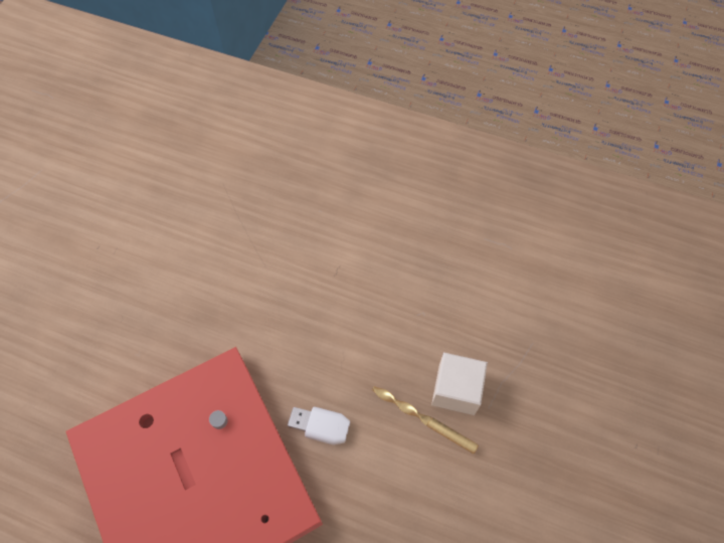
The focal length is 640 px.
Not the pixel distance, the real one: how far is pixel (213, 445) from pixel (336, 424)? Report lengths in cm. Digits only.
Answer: 7.3
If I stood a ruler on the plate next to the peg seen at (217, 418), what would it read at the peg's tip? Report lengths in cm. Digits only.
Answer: 0.6
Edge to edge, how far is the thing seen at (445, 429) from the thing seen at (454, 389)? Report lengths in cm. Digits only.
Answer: 0.7
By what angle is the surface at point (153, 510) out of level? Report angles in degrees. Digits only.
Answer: 0
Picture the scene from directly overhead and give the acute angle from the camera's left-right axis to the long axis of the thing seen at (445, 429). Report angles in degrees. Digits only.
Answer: 32
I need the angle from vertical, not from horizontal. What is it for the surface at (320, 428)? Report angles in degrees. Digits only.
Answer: 89
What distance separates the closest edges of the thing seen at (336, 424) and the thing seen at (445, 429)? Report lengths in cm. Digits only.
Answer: 2.3
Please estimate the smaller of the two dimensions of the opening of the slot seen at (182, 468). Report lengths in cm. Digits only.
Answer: 0.7
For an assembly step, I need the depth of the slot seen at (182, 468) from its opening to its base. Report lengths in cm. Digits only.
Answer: 0.3
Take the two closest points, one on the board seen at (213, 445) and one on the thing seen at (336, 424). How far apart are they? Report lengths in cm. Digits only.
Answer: 0.7
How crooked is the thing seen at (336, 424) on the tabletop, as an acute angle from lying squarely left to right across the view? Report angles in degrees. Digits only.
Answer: 15
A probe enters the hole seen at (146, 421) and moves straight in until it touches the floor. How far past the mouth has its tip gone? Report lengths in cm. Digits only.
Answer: 0.8
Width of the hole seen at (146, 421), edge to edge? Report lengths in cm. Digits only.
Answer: 0.9
